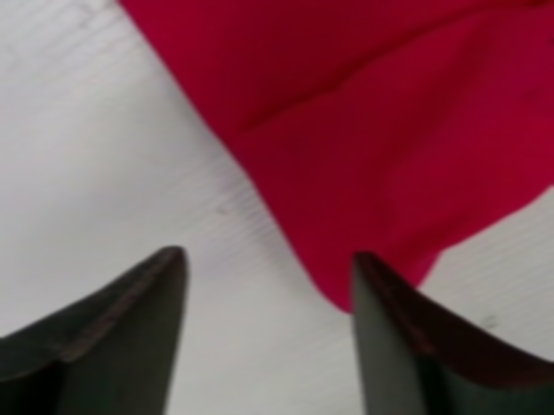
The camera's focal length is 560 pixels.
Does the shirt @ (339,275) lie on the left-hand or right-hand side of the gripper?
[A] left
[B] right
[B]
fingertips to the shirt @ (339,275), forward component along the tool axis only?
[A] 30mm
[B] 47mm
[A]
